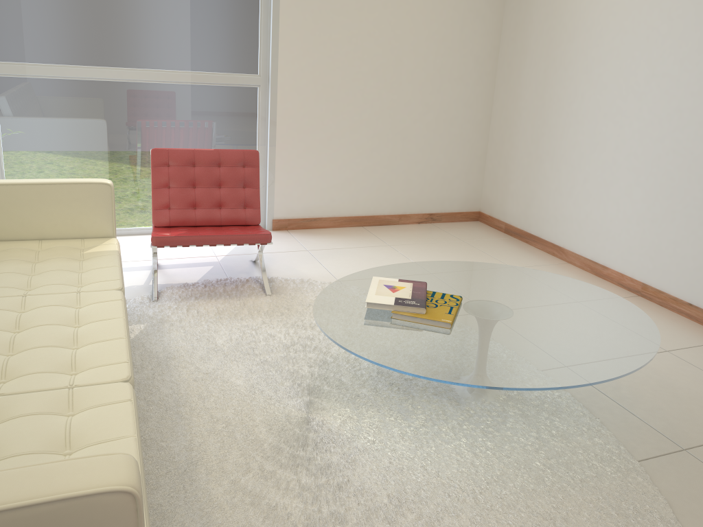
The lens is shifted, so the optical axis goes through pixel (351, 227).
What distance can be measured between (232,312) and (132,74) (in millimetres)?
2127

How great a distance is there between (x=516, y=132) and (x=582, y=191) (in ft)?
3.12

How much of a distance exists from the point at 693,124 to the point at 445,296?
2.16 meters

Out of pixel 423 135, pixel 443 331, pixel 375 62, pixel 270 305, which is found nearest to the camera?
pixel 443 331

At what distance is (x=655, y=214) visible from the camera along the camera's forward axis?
402 centimetres

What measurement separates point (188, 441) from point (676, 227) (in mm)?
3221

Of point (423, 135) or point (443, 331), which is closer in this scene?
point (443, 331)

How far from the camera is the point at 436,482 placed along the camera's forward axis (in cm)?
215

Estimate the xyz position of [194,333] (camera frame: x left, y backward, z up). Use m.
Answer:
(0.82, -3.17, -0.55)

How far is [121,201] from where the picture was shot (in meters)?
4.70

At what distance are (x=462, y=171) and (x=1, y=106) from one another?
3790mm

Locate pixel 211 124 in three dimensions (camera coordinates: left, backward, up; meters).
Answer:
(1.10, -4.80, 0.81)

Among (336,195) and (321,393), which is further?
(336,195)

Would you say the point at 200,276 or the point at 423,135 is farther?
the point at 423,135

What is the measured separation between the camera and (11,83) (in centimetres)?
422

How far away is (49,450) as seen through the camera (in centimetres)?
155

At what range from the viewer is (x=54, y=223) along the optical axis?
10.3 ft

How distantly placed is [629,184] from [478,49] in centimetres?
194

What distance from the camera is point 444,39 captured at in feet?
17.3

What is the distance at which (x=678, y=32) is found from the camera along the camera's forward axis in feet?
12.5

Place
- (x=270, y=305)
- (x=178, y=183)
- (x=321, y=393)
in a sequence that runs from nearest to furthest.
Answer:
(x=321, y=393) < (x=270, y=305) < (x=178, y=183)

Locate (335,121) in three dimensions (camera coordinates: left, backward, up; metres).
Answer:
(0.14, -5.10, 0.90)

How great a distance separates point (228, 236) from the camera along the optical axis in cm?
357
